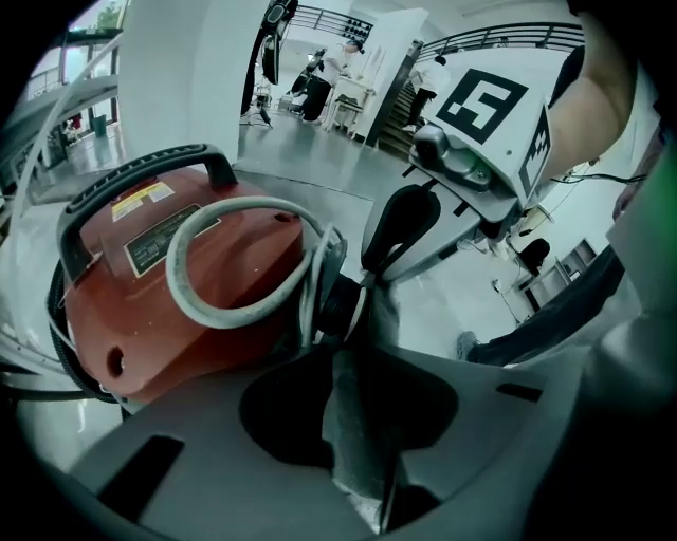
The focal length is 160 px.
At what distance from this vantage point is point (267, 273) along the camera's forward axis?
0.08m

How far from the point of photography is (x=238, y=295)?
0.06 m

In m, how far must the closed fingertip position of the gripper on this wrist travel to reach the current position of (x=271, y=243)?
0.09

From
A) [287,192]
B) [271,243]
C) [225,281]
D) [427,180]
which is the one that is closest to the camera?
[225,281]

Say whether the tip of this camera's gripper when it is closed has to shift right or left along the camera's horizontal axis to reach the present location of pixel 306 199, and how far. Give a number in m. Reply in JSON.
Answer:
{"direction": "left", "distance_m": 0.119}

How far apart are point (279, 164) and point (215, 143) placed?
26.0 cm

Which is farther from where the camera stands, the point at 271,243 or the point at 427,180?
the point at 427,180

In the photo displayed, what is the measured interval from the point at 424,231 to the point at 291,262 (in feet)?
0.34

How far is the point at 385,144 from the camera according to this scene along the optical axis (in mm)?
1786

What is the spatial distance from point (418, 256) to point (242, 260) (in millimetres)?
120

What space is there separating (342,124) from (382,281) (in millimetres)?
2712

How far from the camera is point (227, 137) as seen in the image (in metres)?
0.31

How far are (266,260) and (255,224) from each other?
1.18 inches

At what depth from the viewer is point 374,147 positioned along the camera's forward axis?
1698mm

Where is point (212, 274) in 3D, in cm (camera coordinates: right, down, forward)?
(-5.9, 0.2, 6.2)

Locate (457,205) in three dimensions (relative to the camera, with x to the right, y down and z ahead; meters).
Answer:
(0.087, -0.048, 0.099)

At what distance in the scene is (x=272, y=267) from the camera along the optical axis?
80 mm

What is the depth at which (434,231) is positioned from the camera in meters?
0.11

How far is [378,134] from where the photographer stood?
5.294 ft

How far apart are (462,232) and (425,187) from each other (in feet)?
0.17

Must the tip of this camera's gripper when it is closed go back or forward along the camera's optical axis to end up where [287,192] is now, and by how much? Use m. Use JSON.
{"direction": "forward", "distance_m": 0.353}

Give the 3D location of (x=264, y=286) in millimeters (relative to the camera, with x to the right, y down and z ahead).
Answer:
(-39, 9, 77)

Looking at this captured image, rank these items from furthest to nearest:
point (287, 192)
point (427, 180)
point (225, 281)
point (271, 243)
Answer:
point (287, 192) > point (427, 180) > point (271, 243) > point (225, 281)

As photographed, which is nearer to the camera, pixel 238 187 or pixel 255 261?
pixel 255 261

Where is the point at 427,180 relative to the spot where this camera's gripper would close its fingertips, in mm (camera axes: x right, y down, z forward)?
(67, -130, 8)

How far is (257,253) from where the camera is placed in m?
0.08
